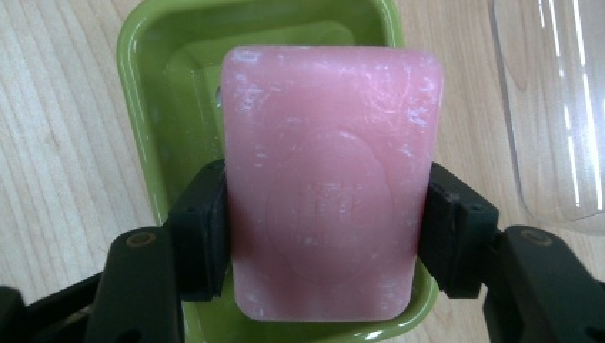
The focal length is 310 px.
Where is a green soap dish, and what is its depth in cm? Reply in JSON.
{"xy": [179, 33], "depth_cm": 10.3}
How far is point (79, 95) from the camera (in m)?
0.126
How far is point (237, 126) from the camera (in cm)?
6.3
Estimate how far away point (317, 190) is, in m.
0.065
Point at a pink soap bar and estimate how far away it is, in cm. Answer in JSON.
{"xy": [330, 107], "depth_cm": 6.1}
